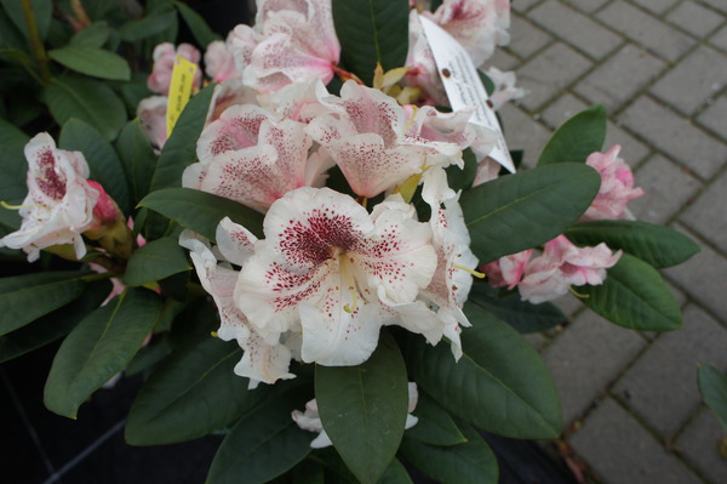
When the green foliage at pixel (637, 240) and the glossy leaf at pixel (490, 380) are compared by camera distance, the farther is the green foliage.
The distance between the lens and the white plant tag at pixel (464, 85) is 531mm.
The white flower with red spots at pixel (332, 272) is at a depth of 459mm.
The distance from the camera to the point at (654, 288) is 555mm.
